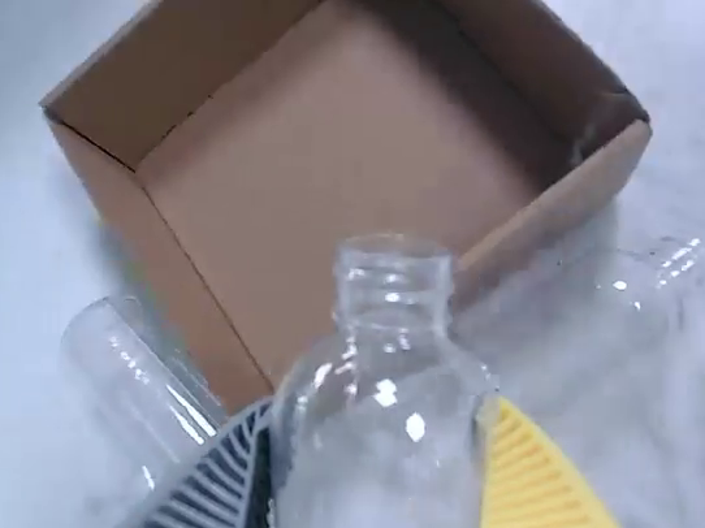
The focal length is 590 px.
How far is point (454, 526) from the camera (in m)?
0.100
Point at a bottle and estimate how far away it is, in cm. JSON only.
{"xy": [377, 429], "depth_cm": 10.0}
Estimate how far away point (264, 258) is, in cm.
26.1
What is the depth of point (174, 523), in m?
0.089
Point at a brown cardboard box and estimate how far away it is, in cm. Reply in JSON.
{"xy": [242, 135], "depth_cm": 27.8}
